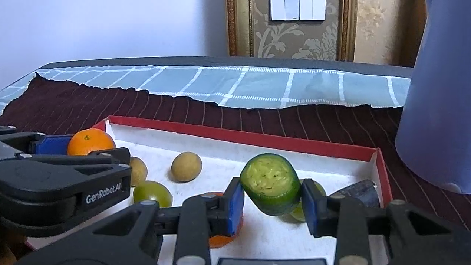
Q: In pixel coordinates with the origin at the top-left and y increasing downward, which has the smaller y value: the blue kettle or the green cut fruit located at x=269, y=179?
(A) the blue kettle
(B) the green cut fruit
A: A
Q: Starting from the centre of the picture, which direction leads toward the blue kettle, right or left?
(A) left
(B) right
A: B
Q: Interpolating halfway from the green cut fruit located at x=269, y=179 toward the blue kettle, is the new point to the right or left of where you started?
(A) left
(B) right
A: B
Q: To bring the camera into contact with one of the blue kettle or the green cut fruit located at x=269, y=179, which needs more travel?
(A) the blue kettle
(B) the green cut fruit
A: A
